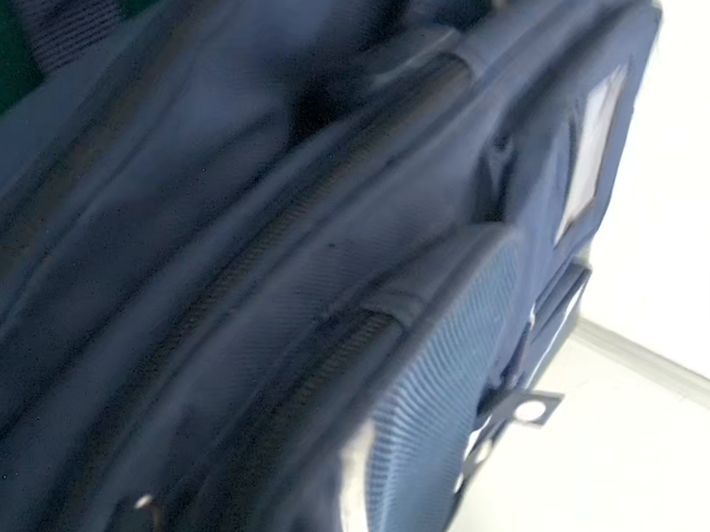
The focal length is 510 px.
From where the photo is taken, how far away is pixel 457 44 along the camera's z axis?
120 millimetres

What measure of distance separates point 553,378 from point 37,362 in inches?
34.01

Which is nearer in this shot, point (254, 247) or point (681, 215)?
point (254, 247)

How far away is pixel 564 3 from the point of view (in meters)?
0.154

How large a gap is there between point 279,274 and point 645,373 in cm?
86.5

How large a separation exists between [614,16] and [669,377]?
2.539 ft

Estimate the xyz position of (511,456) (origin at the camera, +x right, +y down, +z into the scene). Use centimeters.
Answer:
(23.2, 27.5, 81.1)

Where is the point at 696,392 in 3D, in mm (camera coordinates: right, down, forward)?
(471, 171, 799)

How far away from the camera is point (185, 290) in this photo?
0.087 meters

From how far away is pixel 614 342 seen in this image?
85.7 cm

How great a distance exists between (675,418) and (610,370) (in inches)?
3.81

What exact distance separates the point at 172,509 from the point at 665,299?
0.765 m

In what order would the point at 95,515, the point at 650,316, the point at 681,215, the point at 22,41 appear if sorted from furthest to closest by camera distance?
the point at 650,316, the point at 681,215, the point at 22,41, the point at 95,515

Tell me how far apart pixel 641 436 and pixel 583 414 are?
73 mm

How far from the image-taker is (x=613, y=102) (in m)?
0.192

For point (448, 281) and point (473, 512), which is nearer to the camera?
point (448, 281)

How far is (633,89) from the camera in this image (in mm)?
208

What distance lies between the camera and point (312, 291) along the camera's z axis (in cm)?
9.7

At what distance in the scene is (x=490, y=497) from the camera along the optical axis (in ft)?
2.587

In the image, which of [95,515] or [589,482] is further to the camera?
[589,482]

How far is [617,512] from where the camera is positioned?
748mm

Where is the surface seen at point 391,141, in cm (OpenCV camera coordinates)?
(0.6, -2.3, 10.5)

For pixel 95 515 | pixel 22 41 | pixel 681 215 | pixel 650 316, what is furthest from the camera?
pixel 650 316
